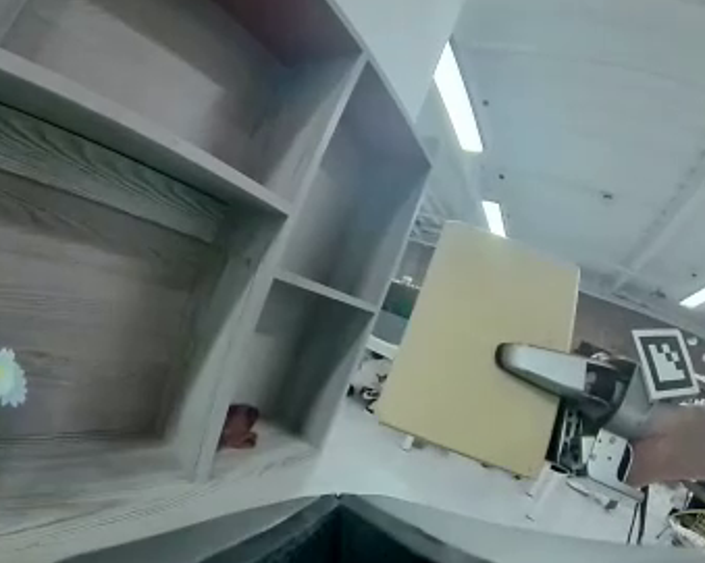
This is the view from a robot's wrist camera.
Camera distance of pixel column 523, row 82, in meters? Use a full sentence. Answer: The distance from the camera to pixel column 523, row 82 is 2.069 meters.
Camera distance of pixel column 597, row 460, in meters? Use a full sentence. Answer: The distance from the camera to pixel column 597, row 460 is 0.195 meters.
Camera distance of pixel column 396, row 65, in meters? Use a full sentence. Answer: The distance from the camera to pixel column 396, row 65 is 0.611 meters.
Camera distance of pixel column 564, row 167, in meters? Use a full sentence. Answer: The distance from the camera to pixel column 564, row 167 is 2.765 meters.
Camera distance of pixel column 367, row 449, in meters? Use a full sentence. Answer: The distance from the camera to pixel column 367, row 449 is 2.257 meters.
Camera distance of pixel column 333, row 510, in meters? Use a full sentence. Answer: The distance from the camera to pixel column 333, row 510 is 0.085 meters.
